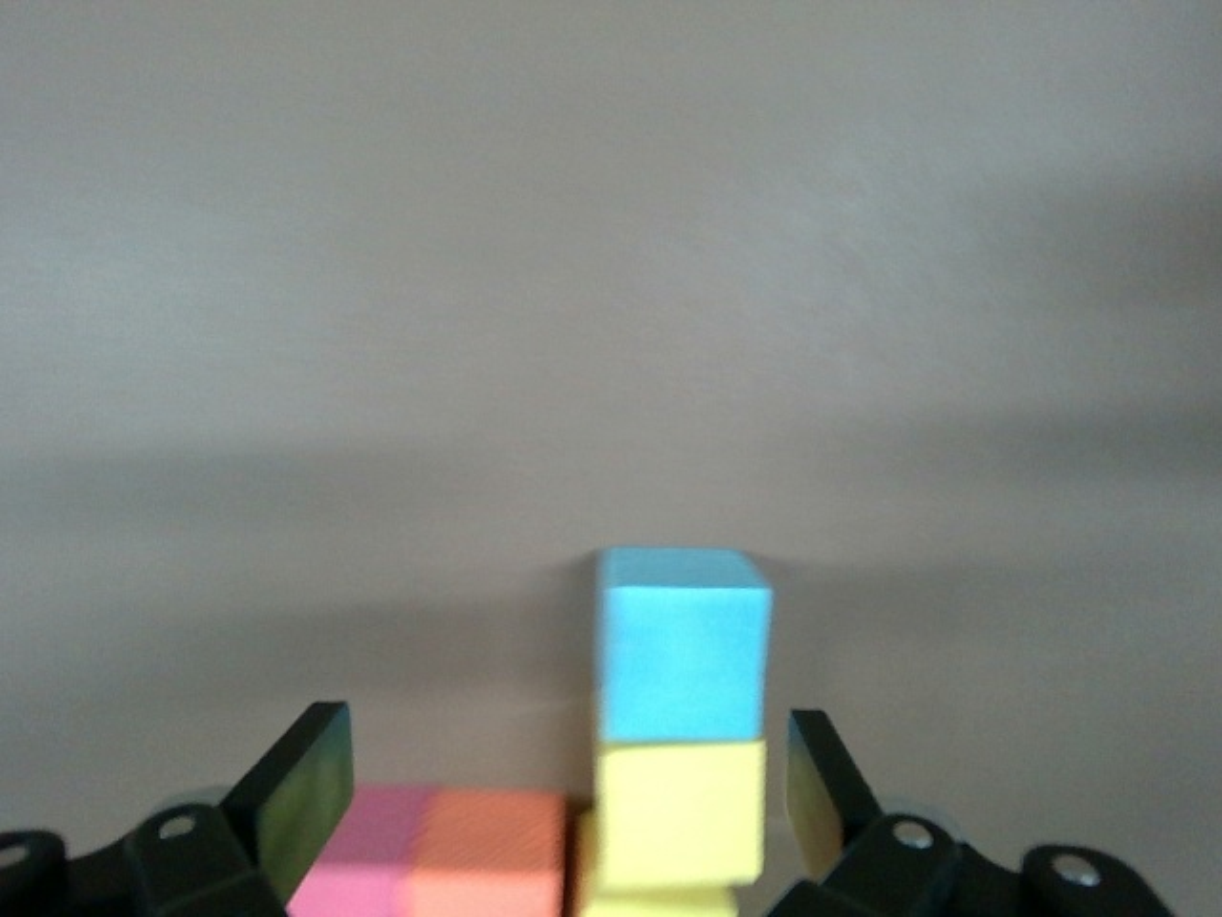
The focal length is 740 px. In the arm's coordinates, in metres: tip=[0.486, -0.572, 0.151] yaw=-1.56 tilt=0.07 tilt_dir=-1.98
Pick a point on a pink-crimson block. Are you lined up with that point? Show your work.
Pink-crimson block: pixel (379, 853)
Where the gripper would land: (571, 564)
Gap right in the picture ≈ -0.080 m
Gap up in the picture ≈ -0.106 m
Picture right, in the arm's axes = (cos(yaw), sin(yaw)) = (cos(-1.56), sin(-1.56)) = (0.011, -1.000)
Picture up, in the arm's axes = (-sin(yaw), cos(yaw)) = (1.000, 0.011)
Move = gap right * picture right + gap up * picture up = -0.080 * (0.011, -1.000) + (-0.106) * (1.000, 0.011) = (-0.107, 0.079) m
New position = tip + move = (0.486, -0.572) + (-0.107, 0.079) = (0.379, -0.493) m
Length of the move = sqrt((-0.107)^2 + 0.079^2) = 0.133 m
Lined up (within 0.02 m)? 0.133 >= 0.02, so no
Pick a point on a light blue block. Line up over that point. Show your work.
Light blue block: pixel (686, 646)
Where the gripper would land: (571, 564)
Gap right in the picture ≈ 0.043 m
Gap up in the picture ≈ -0.017 m
Picture right, in the arm's axes = (cos(yaw), sin(yaw)) = (cos(-1.56), sin(-1.56)) = (0.011, -1.000)
Picture up, in the arm's axes = (-sin(yaw), cos(yaw)) = (1.000, 0.011)
Move = gap right * picture right + gap up * picture up = 0.043 * (0.011, -1.000) + (-0.017) * (1.000, 0.011) = (-0.017, -0.043) m
New position = tip + move = (0.486, -0.572) + (-0.017, -0.043) = (0.469, -0.615) m
Length of the move = sqrt((-0.017)^2 + (-0.043)^2) = 0.046 m
Lined up to begin with (within 0.02 m)? 0.046 >= 0.02, so no
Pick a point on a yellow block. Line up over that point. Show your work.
Yellow block: pixel (673, 820)
Where the gripper would land: (571, 564)
Gap right in the picture ≈ 0.037 m
Gap up in the picture ≈ -0.088 m
Picture right, in the arm's axes = (cos(yaw), sin(yaw)) = (cos(-1.56), sin(-1.56)) = (0.011, -1.000)
Picture up, in the arm's axes = (-sin(yaw), cos(yaw)) = (1.000, 0.011)
Move = gap right * picture right + gap up * picture up = 0.037 * (0.011, -1.000) + (-0.088) * (1.000, 0.011) = (-0.088, -0.038) m
New position = tip + move = (0.486, -0.572) + (-0.088, -0.038) = (0.398, -0.610) m
Length of the move = sqrt((-0.088)^2 + (-0.038)^2) = 0.096 m
Lined up to begin with (within 0.02 m)? 0.096 >= 0.02, so no
